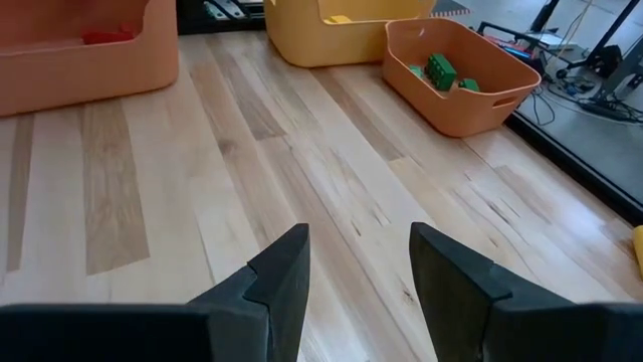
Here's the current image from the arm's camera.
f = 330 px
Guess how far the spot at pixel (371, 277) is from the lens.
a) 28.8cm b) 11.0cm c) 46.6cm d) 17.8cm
a
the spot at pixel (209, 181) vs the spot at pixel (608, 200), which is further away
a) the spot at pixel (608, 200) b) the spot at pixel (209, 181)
a
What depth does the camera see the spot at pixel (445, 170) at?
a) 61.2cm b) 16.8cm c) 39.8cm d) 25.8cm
c
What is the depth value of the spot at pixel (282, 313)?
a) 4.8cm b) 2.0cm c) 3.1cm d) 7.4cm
d
